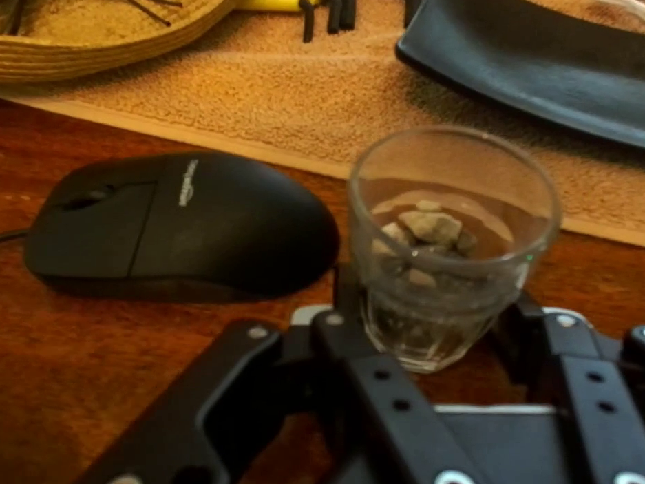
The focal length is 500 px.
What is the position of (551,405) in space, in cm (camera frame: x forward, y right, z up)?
(10.2, 4.7, -3.3)

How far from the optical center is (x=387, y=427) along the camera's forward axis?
0.268 ft

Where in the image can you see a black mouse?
(184, 226)

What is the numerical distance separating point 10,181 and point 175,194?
0.098m

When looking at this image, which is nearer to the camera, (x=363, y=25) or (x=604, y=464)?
(x=604, y=464)

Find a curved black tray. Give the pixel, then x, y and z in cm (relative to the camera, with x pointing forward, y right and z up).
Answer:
(570,74), at (25.0, 12.3, 8.3)

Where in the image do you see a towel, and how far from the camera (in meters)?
(294, 95), 0.246 meters

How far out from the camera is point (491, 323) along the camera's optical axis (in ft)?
0.456

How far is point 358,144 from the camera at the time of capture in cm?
22.3

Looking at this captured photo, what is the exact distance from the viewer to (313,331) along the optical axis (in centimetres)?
12.2

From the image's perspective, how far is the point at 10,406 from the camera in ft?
0.493

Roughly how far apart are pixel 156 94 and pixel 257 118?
5.4cm

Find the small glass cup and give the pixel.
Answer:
(432, 281)

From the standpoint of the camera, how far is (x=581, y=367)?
0.100m

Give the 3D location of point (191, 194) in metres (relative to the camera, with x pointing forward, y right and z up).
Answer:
(0.163, -0.042, 0.015)

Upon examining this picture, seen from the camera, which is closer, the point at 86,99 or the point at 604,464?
the point at 604,464

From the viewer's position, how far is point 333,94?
246mm

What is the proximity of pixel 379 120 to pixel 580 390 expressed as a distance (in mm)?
168

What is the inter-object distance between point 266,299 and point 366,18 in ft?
0.665

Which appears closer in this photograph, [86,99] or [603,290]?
[603,290]

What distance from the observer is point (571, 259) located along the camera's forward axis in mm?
192
